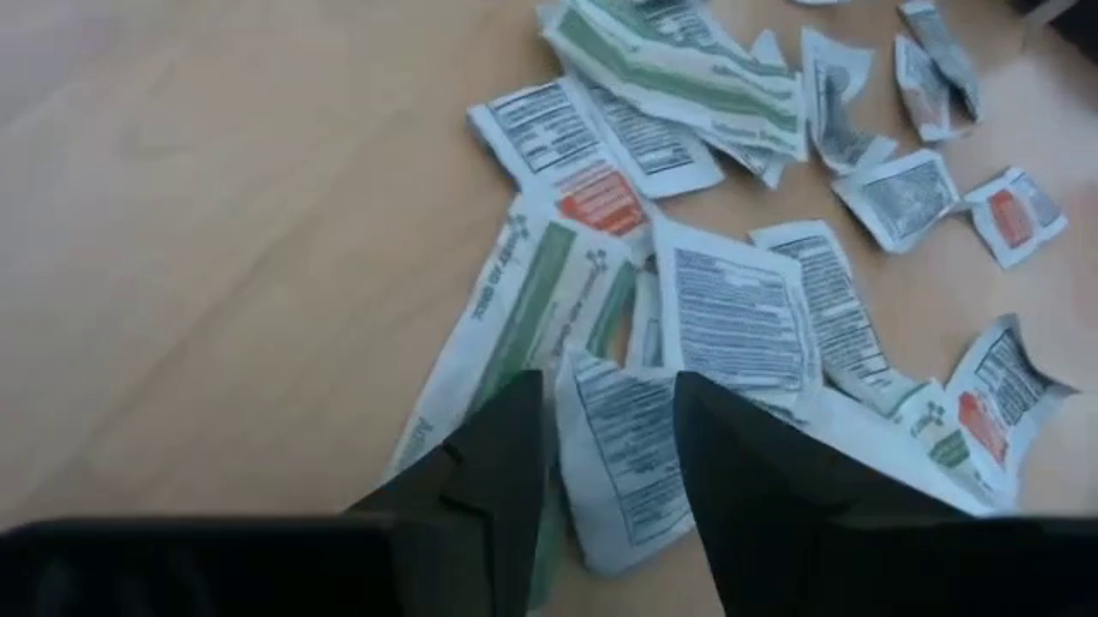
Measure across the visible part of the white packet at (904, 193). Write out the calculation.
True size ~ 2.7 cm
Opposite edges: (880, 165), (931, 226)
Size in the image = sqrt((931 - 880)**2 + (226 - 165)**2) = 80 px
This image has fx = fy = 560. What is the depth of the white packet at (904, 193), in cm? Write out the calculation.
Depth = focal length * true size / size in the image = 560 * 2.7 / 80 = 18.9 cm
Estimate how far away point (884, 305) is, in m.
0.173
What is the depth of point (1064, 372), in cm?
20.3
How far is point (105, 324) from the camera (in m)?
0.090
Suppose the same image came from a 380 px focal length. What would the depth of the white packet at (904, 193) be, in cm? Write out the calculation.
Depth = focal length * true size / size in the image = 380 * 2.7 / 80 = 12.8 cm
